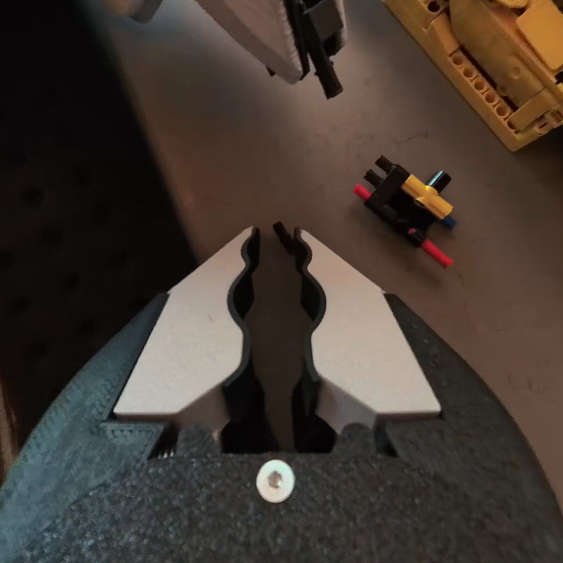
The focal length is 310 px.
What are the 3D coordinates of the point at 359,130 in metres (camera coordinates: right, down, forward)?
(0.039, -0.076, 0.153)

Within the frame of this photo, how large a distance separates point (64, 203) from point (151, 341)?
0.100 metres

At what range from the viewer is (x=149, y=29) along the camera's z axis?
0.157 meters

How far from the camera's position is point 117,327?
0.137 meters

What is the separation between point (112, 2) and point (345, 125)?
105 millimetres

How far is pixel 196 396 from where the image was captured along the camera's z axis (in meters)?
0.068

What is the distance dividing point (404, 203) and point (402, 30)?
91 mm

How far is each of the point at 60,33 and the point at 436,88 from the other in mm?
183

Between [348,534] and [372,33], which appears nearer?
[348,534]

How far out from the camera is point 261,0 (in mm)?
71

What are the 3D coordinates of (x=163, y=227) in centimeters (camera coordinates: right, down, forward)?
(-5.5, -2.5, 14.3)

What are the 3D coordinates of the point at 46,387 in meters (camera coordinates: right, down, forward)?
(-0.102, 0.045, 0.138)

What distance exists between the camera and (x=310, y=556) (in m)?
0.044

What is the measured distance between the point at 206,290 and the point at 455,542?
0.077 m

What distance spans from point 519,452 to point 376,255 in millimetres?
104

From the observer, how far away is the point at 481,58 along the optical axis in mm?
135

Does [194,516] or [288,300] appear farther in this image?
[288,300]

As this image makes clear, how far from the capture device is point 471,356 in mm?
151

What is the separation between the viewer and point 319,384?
0.233 ft

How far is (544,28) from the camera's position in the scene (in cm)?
11.2

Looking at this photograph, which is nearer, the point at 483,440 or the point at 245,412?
the point at 483,440
